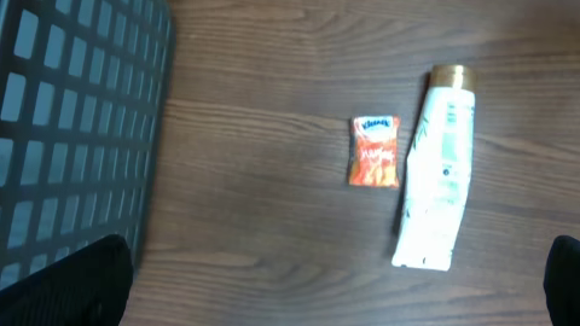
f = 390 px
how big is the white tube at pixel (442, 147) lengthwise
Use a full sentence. The span of the white tube at pixel (442, 147) along its longest direction is 20.9cm.
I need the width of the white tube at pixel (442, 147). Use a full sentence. Edge to edge, the white tube at pixel (442, 147) spans 6.2cm.
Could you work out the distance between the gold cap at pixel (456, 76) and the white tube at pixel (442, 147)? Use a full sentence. The segment joining the gold cap at pixel (456, 76) and the white tube at pixel (442, 147) has a length of 7.6cm.
